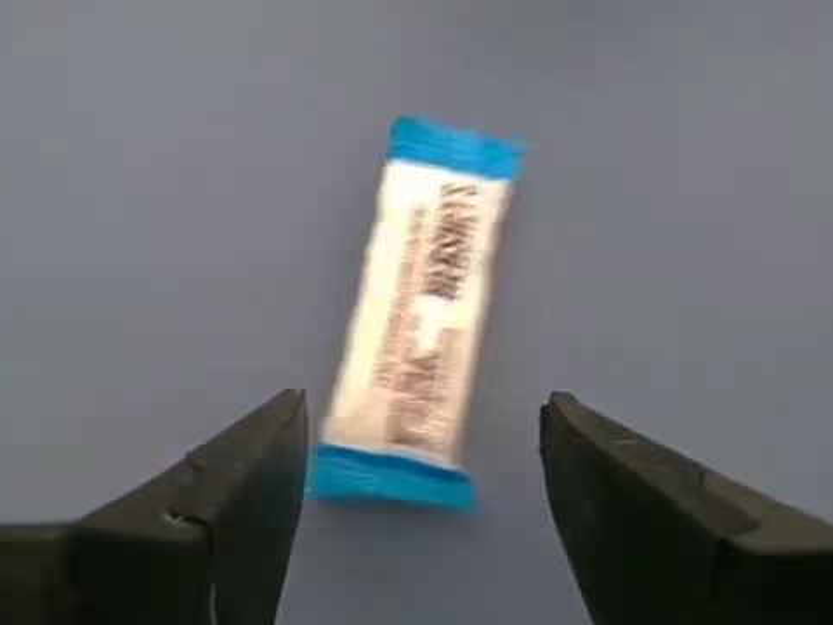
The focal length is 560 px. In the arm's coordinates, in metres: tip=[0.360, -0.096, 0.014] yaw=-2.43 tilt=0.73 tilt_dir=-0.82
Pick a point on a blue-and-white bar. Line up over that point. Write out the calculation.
Blue-and-white bar: at (424, 313)
Going straight down, the gripper lands at: (427, 421)
Offset right in the image ~ 0.000 m
Offset up in the image ~ 0.024 m
Image right, in the arm's axes = (cos(yaw), sin(yaw)) = (cos(-2.43), sin(-2.43)) = (-0.757, -0.653)
Image up, in the arm's axes = (-sin(yaw), cos(yaw)) = (0.653, -0.757)
Move = offset right * image right + offset up * image up = 0.000 * (-0.757, -0.653) + 0.024 * (0.653, -0.757) = (0.016, -0.018) m
Target = tip + move = (0.360, -0.096) + (0.016, -0.018) = (0.376, -0.114) m
Distance to move = sqrt(0.016**2 + (-0.018)**2) = 0.024 m
Lined up before moving (within 0.02 m)? 0.024 >= 0.02, so no
